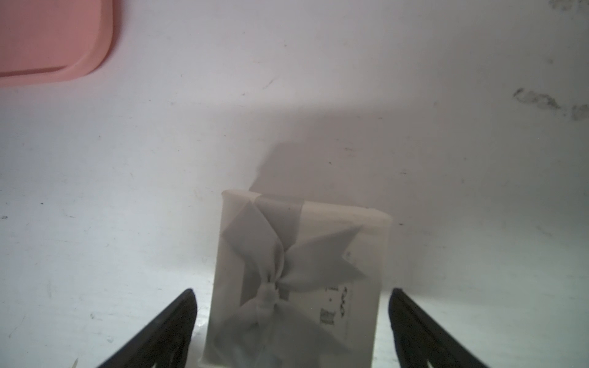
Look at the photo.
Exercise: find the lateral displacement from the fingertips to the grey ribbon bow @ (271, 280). Measured sideways from the fingers, the position of the grey ribbon bow @ (271, 280) is 9 millimetres left.
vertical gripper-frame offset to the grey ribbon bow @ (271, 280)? Looking through the wrist camera, the vertical separation between the gripper's forward line and the grey ribbon bow @ (271, 280) is 18 millimetres up.
